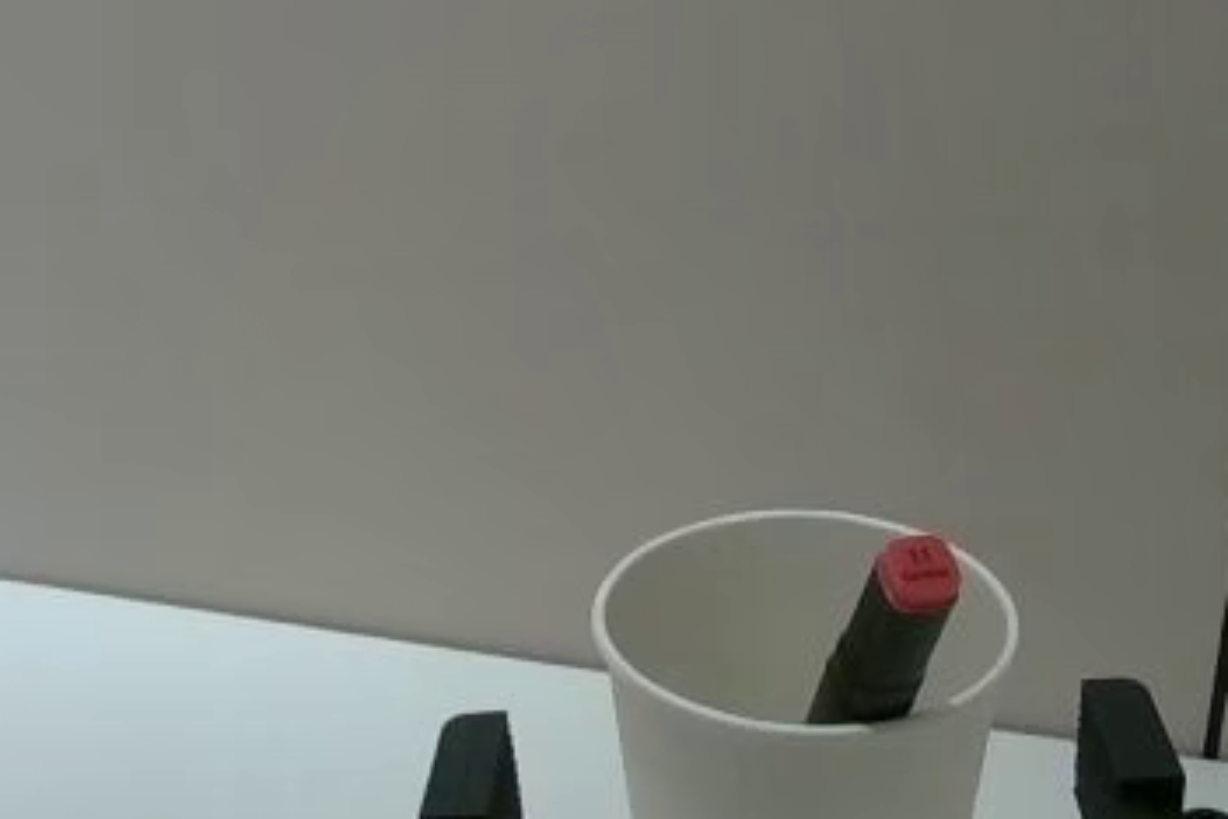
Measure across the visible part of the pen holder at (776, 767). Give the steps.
Physical span ≈ 7.2 cm
Edges: (626, 784), (985, 745)
Span in pixels = √((985 - 626)² + (784 - 745)²) = 361 px
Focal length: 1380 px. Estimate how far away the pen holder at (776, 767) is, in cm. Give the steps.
Depth = focal length · physical span / span in pixels = 1380 · 7.2 / 361 = 27.5 cm
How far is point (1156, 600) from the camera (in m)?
0.41
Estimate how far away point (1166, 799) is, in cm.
14.8
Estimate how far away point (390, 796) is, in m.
0.41
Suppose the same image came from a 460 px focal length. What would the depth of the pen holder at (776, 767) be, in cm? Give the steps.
Depth = focal length · physical span / span in pixels = 460 · 7.2 / 361 = 9.2 cm
